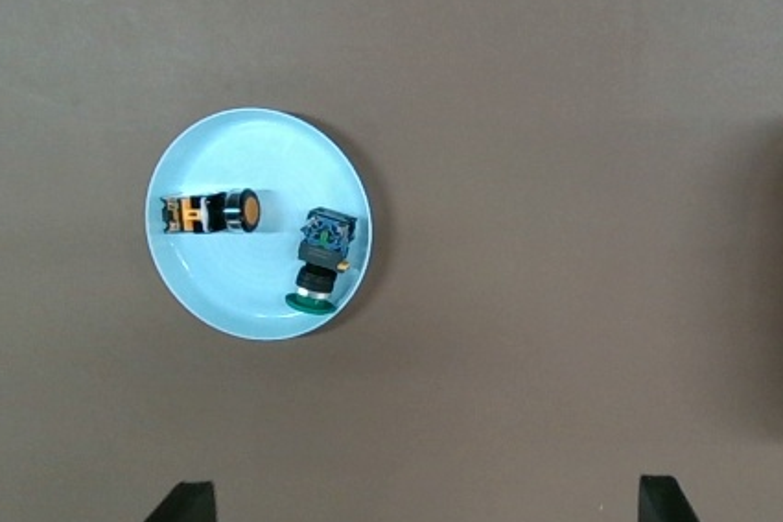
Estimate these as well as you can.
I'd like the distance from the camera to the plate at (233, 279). That's 0.586 m.
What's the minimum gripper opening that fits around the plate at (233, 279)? It measures about 0.183 m.
